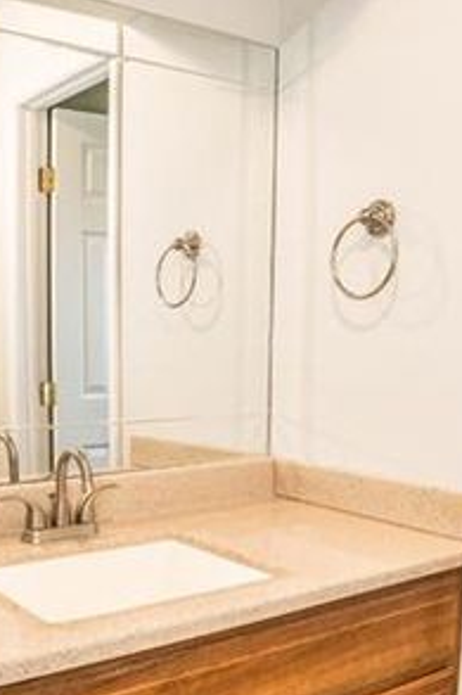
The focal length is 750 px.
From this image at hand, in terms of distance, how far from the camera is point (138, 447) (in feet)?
5.72

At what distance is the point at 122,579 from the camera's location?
1.39 m

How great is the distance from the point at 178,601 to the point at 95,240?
905 mm

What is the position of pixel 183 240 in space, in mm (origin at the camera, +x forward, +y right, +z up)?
(1866, -126, 249)

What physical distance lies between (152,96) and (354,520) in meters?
1.06

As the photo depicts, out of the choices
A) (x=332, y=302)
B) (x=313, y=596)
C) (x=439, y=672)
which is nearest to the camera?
(x=313, y=596)

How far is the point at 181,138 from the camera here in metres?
1.85

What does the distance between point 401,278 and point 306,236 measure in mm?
299

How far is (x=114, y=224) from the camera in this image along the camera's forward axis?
1.75m

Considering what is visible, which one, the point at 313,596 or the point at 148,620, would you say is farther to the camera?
the point at 313,596

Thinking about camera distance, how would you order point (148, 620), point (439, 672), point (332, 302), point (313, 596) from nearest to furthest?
point (148, 620) < point (313, 596) < point (439, 672) < point (332, 302)

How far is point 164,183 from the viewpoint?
6.02 ft

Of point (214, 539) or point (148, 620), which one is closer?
point (148, 620)

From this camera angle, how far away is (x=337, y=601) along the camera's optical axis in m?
1.26

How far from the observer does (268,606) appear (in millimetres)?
1125

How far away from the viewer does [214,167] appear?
1.90m

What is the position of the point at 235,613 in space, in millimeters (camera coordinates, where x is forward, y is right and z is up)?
(1085, 4, -394)

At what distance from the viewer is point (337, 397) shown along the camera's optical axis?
1.79 meters

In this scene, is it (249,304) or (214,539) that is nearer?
(214,539)

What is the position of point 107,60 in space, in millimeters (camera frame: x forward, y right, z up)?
(1706, -282, 618)

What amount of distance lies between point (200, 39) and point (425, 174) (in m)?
0.63

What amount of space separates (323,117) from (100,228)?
22.3 inches

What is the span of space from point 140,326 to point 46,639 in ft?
3.22
